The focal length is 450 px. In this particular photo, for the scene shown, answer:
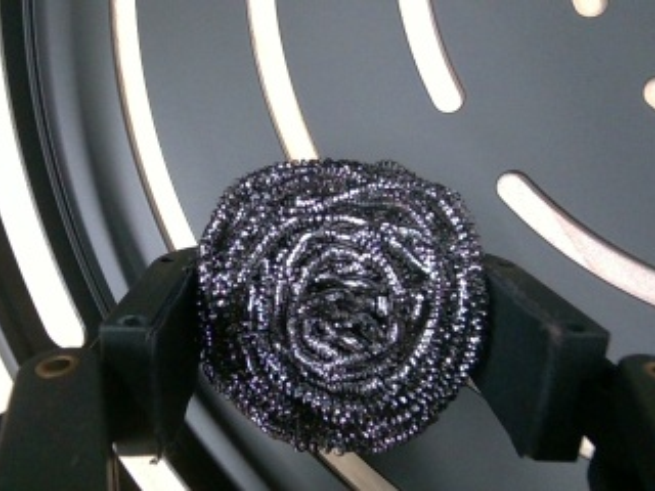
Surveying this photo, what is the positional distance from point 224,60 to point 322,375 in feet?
0.309

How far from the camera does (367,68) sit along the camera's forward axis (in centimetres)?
12.0

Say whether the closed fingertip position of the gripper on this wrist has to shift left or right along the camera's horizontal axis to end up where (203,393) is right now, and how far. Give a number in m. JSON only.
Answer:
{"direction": "left", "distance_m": 0.028}

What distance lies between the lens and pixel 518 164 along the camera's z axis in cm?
11.8

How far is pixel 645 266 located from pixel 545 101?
4.8 cm

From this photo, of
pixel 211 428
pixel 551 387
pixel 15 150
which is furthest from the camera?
pixel 15 150

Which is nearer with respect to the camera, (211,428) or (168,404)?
(168,404)

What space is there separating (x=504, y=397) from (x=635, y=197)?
7.1cm

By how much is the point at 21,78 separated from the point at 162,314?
10.9cm

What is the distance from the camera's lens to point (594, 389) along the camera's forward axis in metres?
0.068

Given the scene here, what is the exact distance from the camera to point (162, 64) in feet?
0.404

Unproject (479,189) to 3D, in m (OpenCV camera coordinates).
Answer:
(0.039, -0.015, 0.119)

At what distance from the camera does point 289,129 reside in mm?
121

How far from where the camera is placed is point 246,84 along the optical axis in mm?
122

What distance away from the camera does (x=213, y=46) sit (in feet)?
0.401

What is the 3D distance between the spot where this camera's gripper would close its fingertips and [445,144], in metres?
0.047

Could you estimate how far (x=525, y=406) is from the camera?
0.072 meters

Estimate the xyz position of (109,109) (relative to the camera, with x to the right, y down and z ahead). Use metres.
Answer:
(-0.063, -0.040, 0.123)

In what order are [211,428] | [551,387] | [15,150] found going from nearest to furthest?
[551,387] → [211,428] → [15,150]

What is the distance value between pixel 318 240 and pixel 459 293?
23mm

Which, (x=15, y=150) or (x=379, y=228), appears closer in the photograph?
(x=379, y=228)

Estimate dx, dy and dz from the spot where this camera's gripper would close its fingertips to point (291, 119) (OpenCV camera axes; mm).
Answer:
(-8, -41, 9)

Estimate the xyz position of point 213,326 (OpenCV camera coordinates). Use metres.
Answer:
(-0.019, 0.013, 0.072)

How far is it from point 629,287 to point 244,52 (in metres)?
0.116

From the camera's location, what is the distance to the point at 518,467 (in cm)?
11.5

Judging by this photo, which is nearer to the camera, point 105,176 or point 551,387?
point 551,387

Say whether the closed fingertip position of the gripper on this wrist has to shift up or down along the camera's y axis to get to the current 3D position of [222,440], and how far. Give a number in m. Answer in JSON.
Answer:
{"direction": "down", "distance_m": 0.041}
